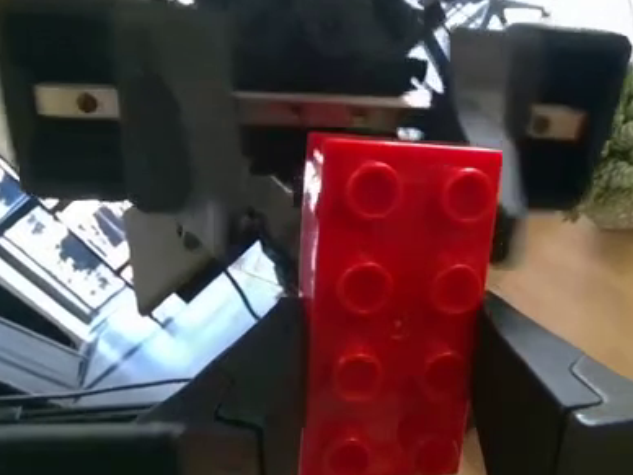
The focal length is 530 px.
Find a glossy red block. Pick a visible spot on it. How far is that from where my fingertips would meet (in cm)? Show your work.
Where the fingertips would meet: pixel (381, 315), depth ~ 10.9 cm
Glossy red block: pixel (402, 198), depth ~ 8.8 cm
Ahead = object depth - fingertip depth = 8.8 - 10.9 = -2.1 cm
Right of the fingertips ~ 0.2 cm
Down from the fingertips ~ -2.3 cm
Total distance = sqrt(ahead**2 + right**2 + down**2) = sqrt((-2.1)**2 + 0.2**2 + (-2.3)**2) = 3.1 cm
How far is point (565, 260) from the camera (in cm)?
50.1
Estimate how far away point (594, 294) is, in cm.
45.5
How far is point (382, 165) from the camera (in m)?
0.086
